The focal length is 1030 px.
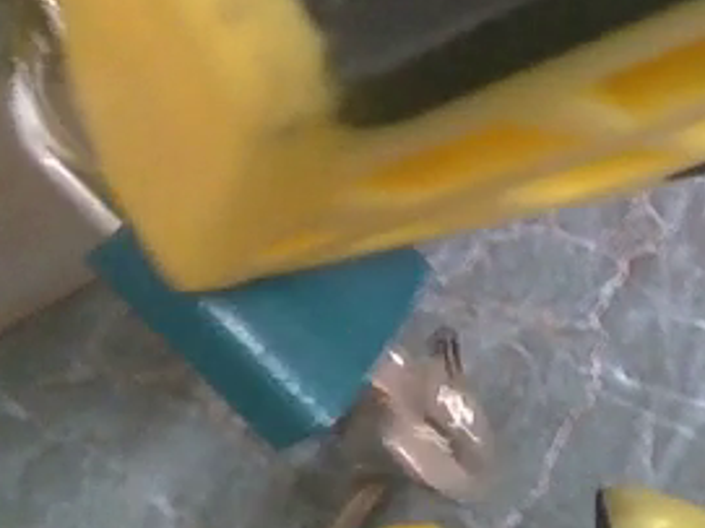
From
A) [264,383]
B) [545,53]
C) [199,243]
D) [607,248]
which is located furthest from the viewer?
[607,248]

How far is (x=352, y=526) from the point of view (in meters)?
0.125

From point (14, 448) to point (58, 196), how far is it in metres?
0.033

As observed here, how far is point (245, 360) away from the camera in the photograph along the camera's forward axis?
7.5 cm

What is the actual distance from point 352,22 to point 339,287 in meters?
0.044

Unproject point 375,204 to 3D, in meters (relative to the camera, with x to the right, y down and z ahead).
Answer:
(0.001, -0.003, 0.052)

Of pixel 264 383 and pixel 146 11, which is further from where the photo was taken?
pixel 264 383

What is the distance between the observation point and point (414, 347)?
5.29 inches

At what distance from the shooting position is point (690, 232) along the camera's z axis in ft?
0.460

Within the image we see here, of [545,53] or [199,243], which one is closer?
[545,53]

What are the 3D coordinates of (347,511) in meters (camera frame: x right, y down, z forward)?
(0.000, 0.029, 0.125)

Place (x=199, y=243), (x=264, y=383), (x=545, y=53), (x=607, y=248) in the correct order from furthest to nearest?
(x=607, y=248)
(x=264, y=383)
(x=199, y=243)
(x=545, y=53)

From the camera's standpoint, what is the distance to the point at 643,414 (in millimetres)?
128

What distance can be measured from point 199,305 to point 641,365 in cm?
7.6

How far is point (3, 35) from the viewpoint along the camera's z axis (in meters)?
0.094

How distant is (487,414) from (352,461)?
0.018m

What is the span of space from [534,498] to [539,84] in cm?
9.6

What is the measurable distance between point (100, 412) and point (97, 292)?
17 millimetres

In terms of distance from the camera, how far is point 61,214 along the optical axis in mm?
124

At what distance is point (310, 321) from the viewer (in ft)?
0.253

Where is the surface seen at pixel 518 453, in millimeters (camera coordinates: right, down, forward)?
(21, 23, 127)

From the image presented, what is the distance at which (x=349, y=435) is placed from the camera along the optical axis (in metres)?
0.130

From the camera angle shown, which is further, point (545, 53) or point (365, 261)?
point (365, 261)
